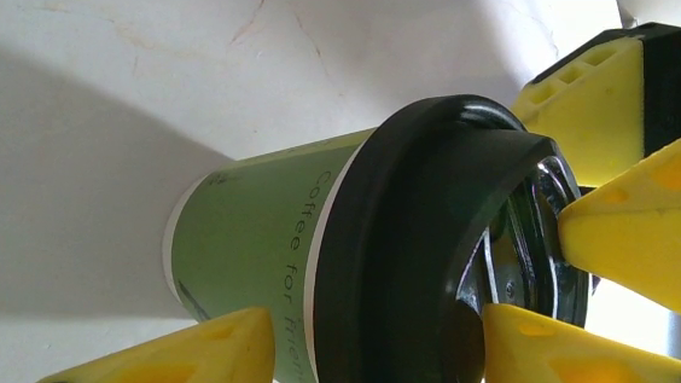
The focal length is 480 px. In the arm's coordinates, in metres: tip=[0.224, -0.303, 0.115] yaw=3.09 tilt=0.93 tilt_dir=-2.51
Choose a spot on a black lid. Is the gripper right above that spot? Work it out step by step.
Black lid: pixel (434, 177)
Where the gripper would land: (372, 332)
Error right in the image ~ 0.005 m
Error up in the image ~ 0.030 m
Image right, in the arm's axes = (cos(yaw), sin(yaw)) = (cos(3.09), sin(3.09)) = (-0.999, 0.052)
Image up, in the arm's axes = (-sin(yaw), cos(yaw)) = (-0.052, -0.999)
Move = error right * image right + error up * image up = 0.005 * (-0.999, 0.052) + 0.030 * (-0.052, -0.999) = (-0.007, -0.030) m
New position = tip + move = (0.224, -0.303) + (-0.007, -0.030) = (0.217, -0.333) m
Length of the move = sqrt((-0.007)**2 + (-0.030)**2) = 0.031 m
Lined up (within 0.02 m)? 0.031 >= 0.02, so no
